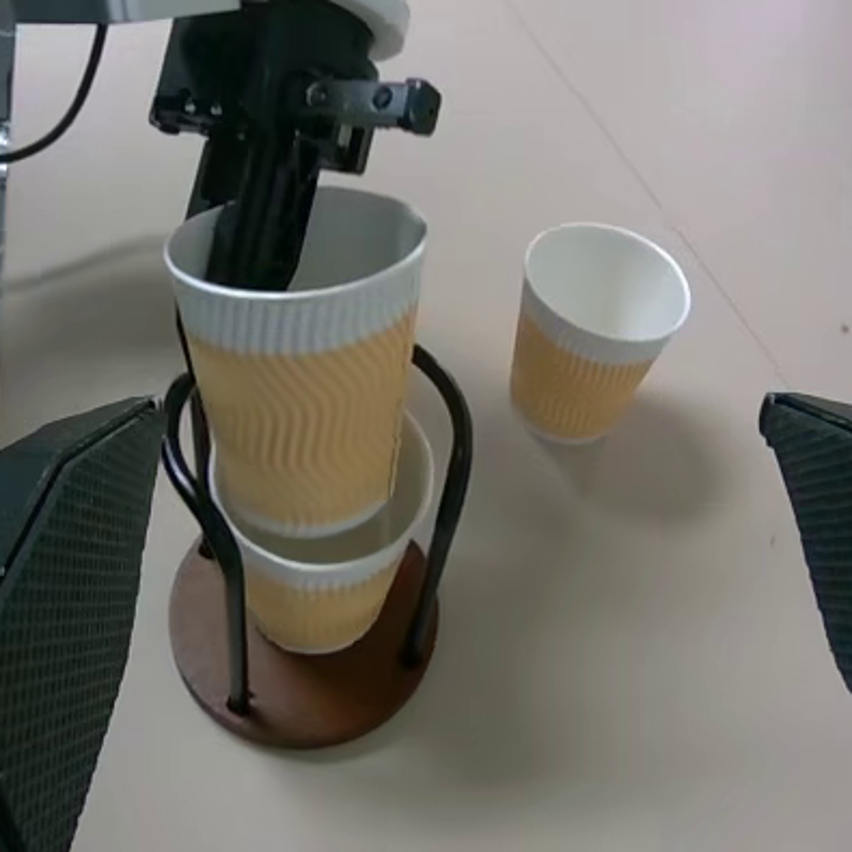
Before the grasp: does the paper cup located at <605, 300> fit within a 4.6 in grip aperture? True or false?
True

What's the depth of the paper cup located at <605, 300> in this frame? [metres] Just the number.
0.403

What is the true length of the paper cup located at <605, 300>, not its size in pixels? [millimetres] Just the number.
99

